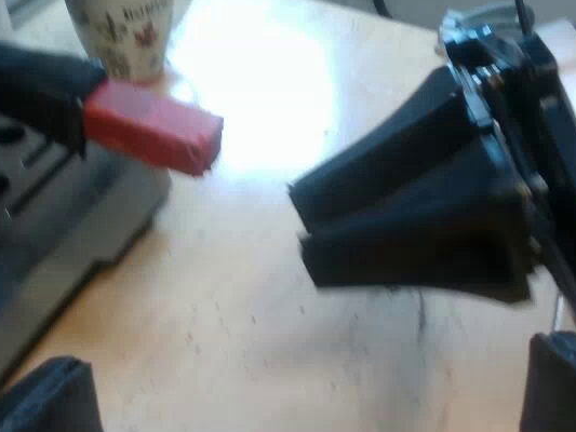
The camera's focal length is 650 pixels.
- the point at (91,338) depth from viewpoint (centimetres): 35
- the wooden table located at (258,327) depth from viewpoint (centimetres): 36
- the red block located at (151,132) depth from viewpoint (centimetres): 23
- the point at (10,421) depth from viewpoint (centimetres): 9
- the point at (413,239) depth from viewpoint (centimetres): 20
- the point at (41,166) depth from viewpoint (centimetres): 35
